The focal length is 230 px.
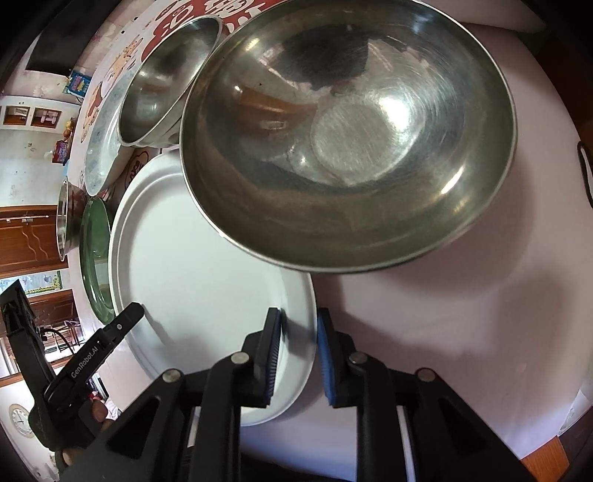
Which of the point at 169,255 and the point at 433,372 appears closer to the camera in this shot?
the point at 433,372

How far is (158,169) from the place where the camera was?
5.49 inches

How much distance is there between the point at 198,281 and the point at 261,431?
14.8 cm

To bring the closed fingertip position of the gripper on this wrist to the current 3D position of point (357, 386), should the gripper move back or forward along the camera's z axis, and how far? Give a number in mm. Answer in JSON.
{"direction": "back", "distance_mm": 62}

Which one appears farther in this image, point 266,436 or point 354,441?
point 266,436

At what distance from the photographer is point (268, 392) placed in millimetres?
68

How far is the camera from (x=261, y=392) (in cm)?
6.5

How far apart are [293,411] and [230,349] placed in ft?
0.230

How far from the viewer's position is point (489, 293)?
93mm

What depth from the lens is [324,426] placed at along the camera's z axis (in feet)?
0.447

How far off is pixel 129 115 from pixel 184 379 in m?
0.198

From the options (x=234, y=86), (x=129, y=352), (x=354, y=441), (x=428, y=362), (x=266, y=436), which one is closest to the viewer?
(x=234, y=86)

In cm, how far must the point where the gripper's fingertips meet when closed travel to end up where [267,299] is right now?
2.2

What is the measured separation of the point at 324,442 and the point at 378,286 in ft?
0.458

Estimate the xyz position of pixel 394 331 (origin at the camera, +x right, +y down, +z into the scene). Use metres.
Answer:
(0.055, 0.043, 0.115)

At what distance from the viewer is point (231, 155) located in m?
0.091

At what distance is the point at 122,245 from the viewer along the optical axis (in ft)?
0.583

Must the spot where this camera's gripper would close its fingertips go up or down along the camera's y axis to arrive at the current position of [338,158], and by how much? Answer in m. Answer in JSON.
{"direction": "up", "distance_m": 0.082}

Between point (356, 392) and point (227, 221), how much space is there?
7.4 cm

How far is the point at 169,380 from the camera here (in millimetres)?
61

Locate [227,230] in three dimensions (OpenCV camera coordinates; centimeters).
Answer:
(-2.3, -0.8, 7.2)

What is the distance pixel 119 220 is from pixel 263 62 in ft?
0.629

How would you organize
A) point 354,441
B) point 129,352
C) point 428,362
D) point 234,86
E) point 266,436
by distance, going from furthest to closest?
1. point 129,352
2. point 266,436
3. point 354,441
4. point 428,362
5. point 234,86

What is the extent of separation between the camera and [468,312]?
3.88 inches

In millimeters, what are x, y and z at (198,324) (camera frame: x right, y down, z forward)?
(-72, 51, 148)

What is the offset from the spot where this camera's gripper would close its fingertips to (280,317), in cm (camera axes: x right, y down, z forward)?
(-1.0, -0.4, -1.3)

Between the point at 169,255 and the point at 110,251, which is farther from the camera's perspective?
the point at 110,251
